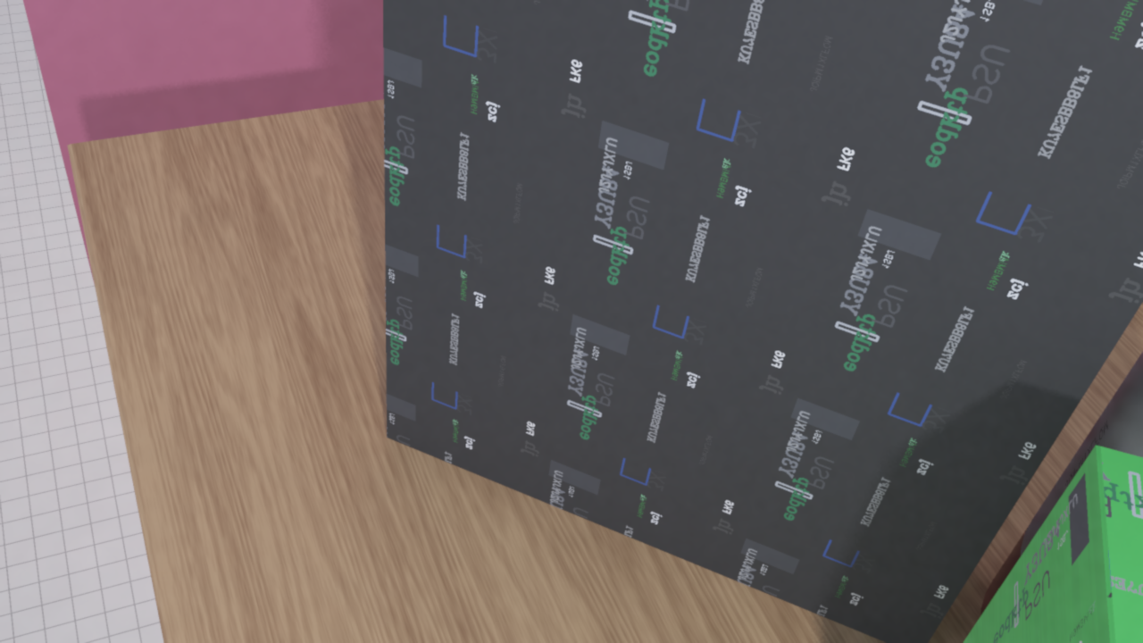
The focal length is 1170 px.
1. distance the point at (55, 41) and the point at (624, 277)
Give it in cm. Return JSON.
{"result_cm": 52.9}
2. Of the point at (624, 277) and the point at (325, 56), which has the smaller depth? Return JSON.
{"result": "point at (624, 277)"}
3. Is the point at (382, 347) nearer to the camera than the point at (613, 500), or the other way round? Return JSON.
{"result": "point at (613, 500)"}
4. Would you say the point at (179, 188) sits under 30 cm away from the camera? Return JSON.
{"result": false}
